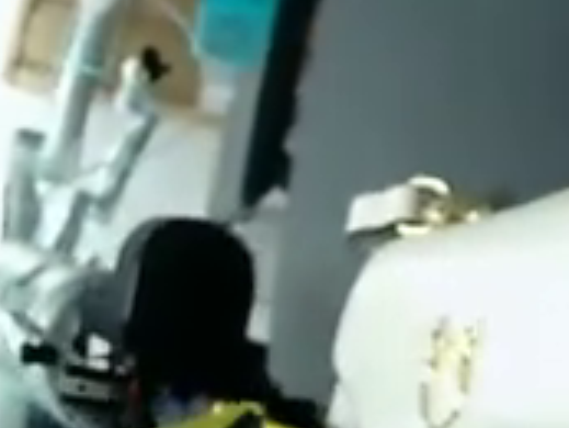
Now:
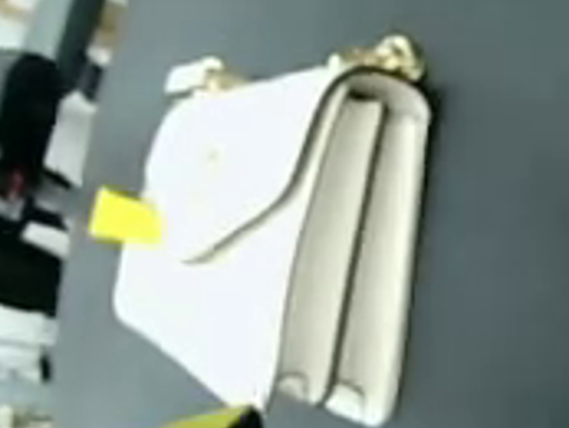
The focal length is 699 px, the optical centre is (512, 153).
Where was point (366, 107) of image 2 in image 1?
moved
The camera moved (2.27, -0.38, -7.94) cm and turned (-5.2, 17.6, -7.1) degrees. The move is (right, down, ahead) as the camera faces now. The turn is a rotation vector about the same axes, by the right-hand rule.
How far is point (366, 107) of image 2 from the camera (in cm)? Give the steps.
Same point in image 1: it moved, so can't triangulate
Estimated depth ≈ 25.4 cm
